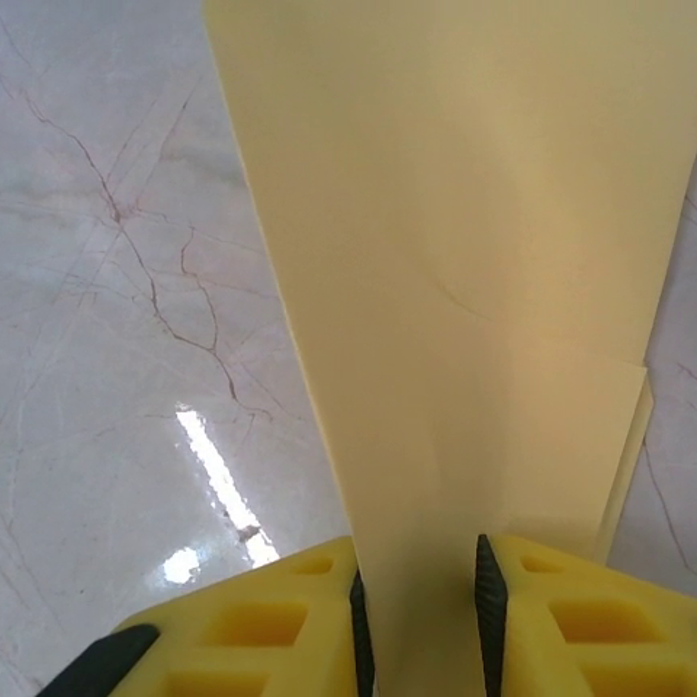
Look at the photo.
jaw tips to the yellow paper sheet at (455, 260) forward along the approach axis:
40 mm
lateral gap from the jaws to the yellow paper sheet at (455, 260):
right by 5 mm
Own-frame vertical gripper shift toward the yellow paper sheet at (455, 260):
up
